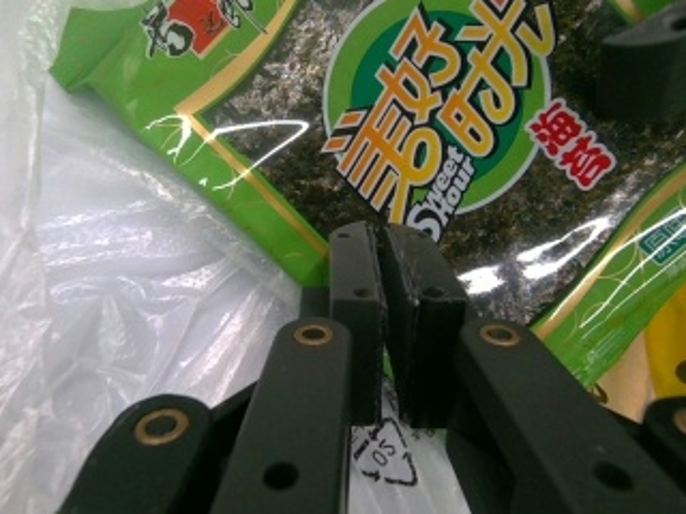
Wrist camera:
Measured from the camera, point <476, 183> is 120 millimetres away.
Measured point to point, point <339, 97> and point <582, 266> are 77 millimetres apart.
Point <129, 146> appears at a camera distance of 108 millimetres.
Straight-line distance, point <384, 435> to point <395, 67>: 92 millimetres.
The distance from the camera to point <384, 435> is 119 millimetres.
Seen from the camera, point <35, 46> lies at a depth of 104 millimetres.
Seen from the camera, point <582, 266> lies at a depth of 124 millimetres.
